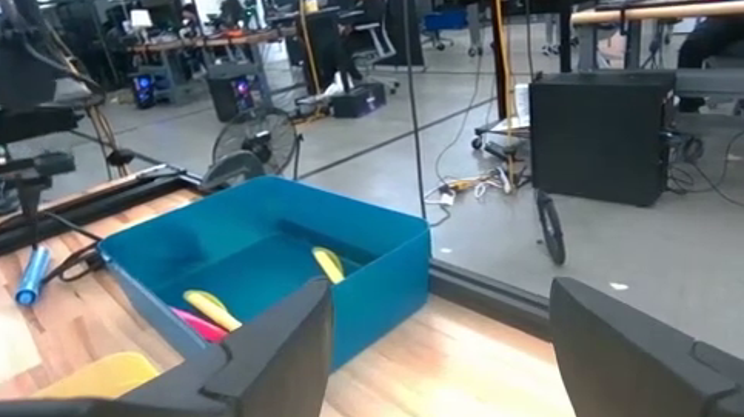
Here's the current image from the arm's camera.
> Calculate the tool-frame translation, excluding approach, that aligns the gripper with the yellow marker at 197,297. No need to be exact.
Left 7 inches, down 6 inches.
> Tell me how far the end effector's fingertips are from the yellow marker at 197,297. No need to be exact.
15 inches.
